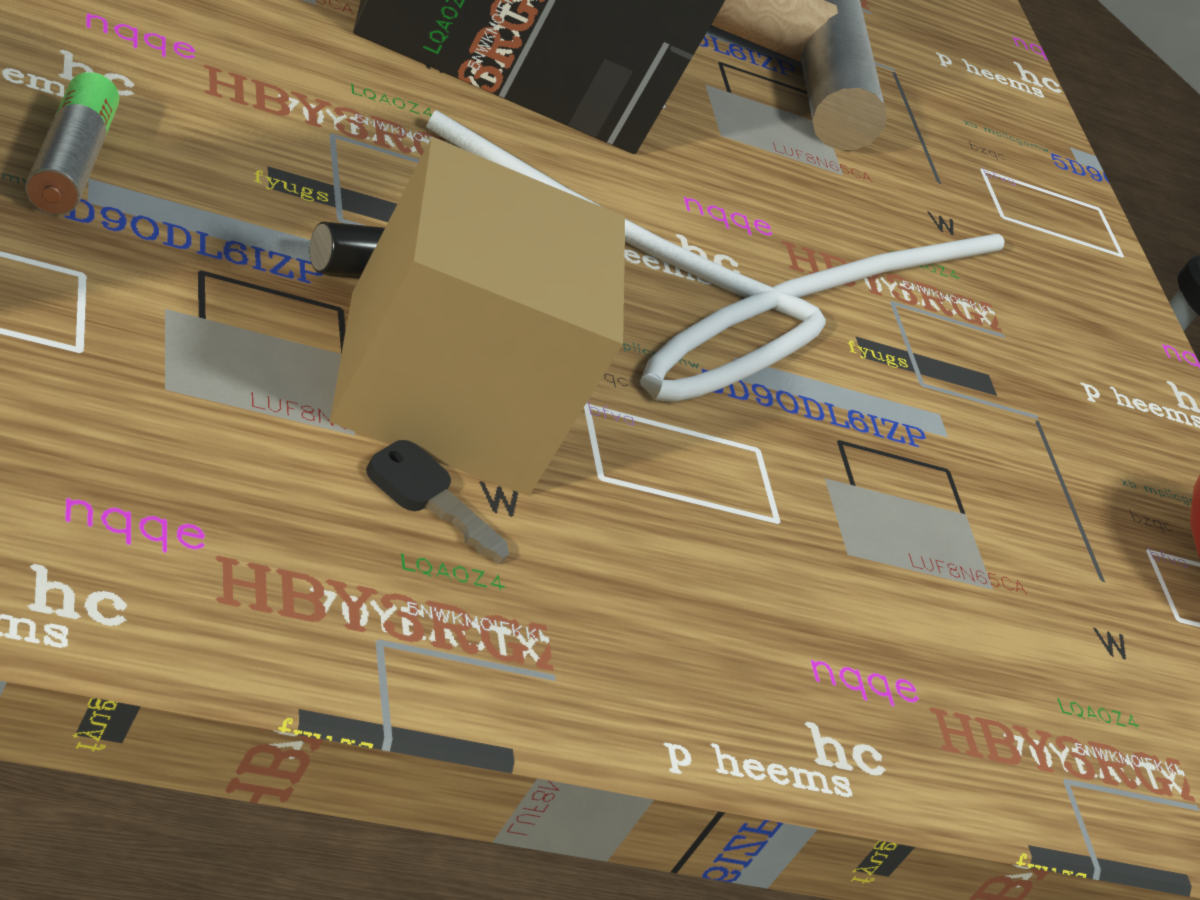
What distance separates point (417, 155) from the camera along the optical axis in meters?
0.673

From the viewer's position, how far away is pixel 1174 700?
64.9 cm

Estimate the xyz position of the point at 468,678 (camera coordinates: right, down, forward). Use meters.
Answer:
(-0.031, 0.054, 0.523)

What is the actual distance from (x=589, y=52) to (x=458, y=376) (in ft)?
0.623

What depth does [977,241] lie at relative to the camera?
0.786 metres

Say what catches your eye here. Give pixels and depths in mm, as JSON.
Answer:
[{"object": "cube", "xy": [482, 318], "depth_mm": 544}]

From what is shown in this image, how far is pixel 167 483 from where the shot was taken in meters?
0.524

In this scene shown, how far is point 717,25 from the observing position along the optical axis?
81.8cm

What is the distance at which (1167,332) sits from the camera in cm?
81.7

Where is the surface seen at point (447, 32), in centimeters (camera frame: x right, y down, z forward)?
(-4.9, -13.4, 70.5)

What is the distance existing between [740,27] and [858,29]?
44 mm

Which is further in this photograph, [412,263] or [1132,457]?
[1132,457]

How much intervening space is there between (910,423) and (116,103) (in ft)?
0.859

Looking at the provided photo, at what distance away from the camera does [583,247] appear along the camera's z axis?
0.571 meters

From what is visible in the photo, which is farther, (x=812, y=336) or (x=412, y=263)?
(x=812, y=336)

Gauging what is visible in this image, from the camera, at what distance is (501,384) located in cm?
55.7

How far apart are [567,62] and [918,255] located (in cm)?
14.3

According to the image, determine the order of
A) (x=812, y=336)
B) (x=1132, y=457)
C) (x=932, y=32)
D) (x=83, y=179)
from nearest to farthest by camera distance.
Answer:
1. (x=83, y=179)
2. (x=812, y=336)
3. (x=1132, y=457)
4. (x=932, y=32)
